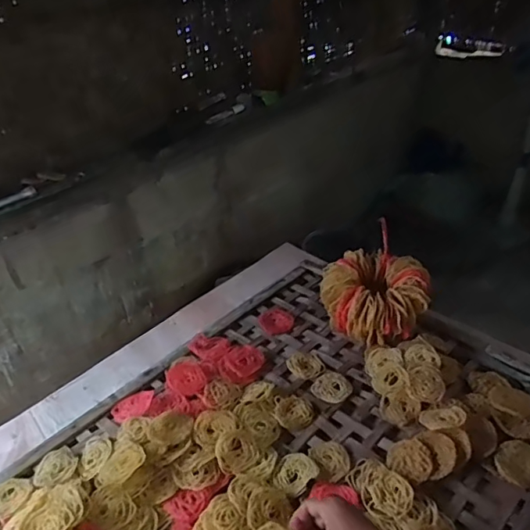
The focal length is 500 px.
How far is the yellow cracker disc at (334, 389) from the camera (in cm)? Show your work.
Edge pixels: (319, 376), (344, 401)
Real size ≈ 6.3 cm
Size in the image = √((344 - 319)² + (401 - 376)²) = 35 px
Depth = focal length · real size / size in the image = 500 · 6.3 / 35 = 90.0 cm
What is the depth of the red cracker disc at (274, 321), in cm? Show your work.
Edge pixels: (257, 321), (295, 321)
Real size ≈ 7.6 cm
Size in the image = 295 - 257 = 38 px
Depth = focal length · real size / size in the image = 500 · 7.6 / 38 = 100.0 cm
